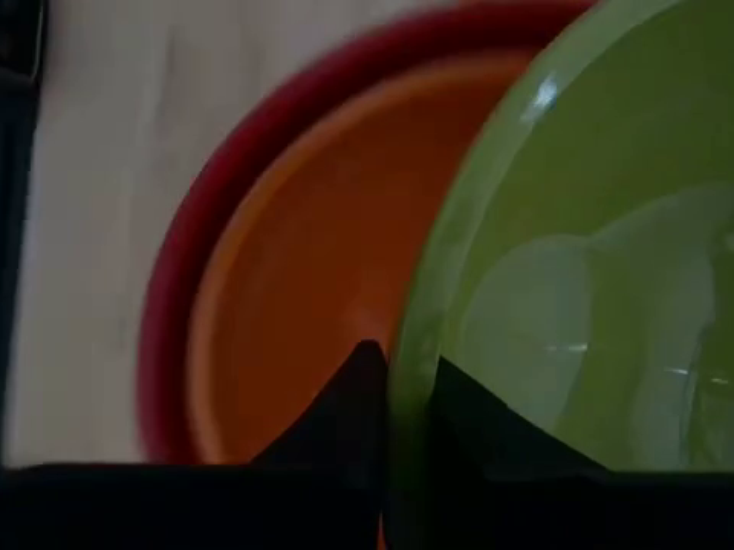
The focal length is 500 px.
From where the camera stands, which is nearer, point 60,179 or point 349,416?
point 349,416

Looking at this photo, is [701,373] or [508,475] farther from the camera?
[701,373]

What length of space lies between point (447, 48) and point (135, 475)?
155 millimetres

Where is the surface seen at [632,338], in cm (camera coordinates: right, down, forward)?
(8.6, 2.1, 16.5)

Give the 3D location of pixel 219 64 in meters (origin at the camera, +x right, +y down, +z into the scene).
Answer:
(-0.067, -0.096, 0.222)

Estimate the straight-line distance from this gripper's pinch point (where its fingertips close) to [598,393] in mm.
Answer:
86

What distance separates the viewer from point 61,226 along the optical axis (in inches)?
8.76

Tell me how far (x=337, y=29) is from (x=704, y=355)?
0.19 m

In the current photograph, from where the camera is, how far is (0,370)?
0.23 metres

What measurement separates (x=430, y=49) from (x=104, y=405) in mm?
212

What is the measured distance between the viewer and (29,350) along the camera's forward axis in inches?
8.92

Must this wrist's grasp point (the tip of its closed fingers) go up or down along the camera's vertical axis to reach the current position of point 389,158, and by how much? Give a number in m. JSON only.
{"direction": "up", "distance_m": 0.059}

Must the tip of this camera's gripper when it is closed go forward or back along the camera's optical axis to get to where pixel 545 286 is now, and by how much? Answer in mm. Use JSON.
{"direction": "forward", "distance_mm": 42}

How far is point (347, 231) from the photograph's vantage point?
0.18m

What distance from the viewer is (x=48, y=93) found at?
0.693ft

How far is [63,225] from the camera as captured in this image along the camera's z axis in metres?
0.22

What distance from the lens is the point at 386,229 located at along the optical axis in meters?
0.18

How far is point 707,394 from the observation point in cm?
16.7

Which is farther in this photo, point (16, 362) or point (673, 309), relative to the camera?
point (16, 362)

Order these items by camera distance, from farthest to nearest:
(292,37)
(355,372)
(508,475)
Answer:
(292,37), (355,372), (508,475)

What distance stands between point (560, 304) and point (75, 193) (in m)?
0.21

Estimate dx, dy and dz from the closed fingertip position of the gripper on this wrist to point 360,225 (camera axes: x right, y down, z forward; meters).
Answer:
(-0.007, -0.037, 0.067)

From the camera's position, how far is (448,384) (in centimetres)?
8.3

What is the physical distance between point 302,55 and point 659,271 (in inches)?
6.55

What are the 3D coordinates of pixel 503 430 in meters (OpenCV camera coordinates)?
(0.018, 0.021, 0.067)

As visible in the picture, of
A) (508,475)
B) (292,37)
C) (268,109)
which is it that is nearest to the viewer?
(508,475)

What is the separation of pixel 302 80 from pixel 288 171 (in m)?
0.03
